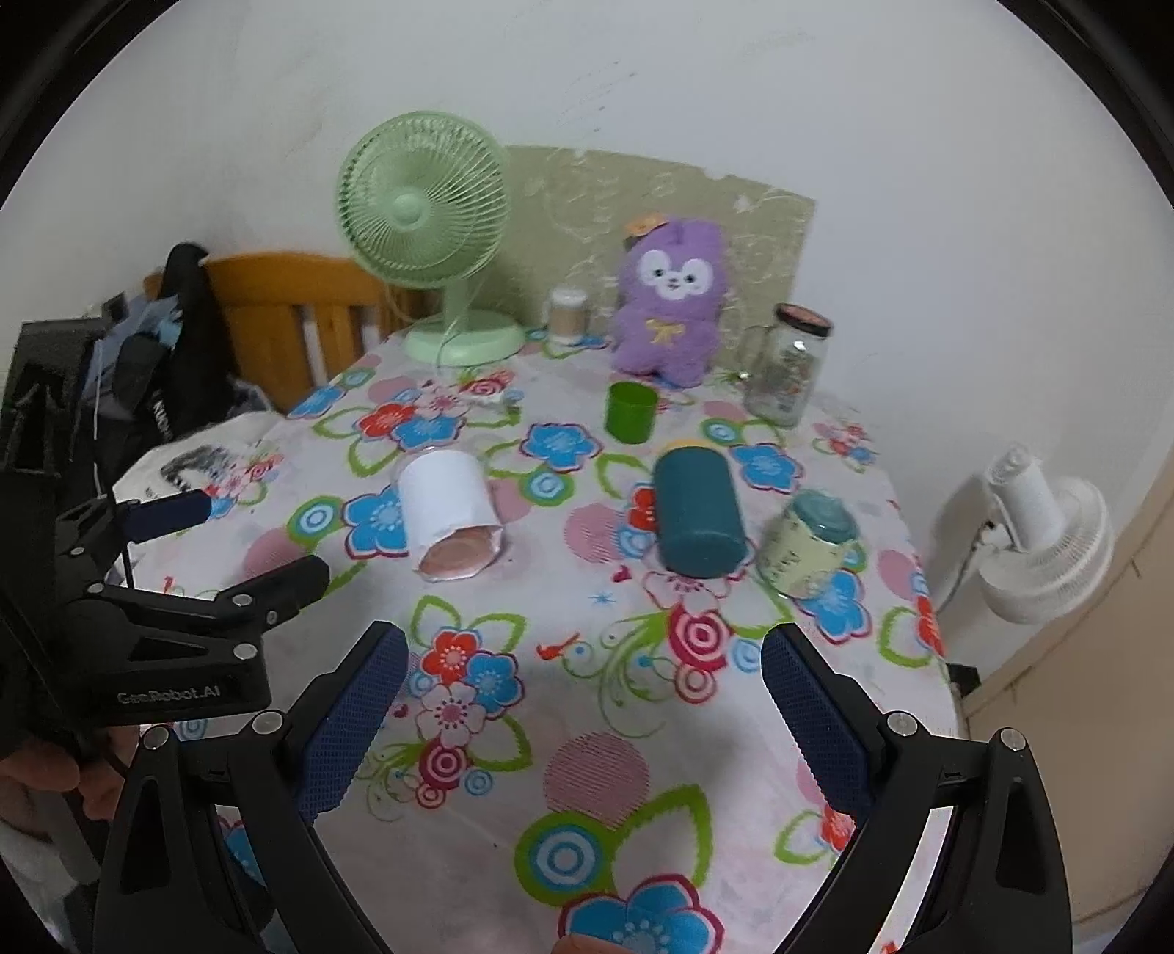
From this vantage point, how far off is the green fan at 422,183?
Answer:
Somewhere near 14.1 inches.
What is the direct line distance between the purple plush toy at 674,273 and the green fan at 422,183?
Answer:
Roughly 12.4 inches.
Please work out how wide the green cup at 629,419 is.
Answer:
Looks like 1.9 inches.
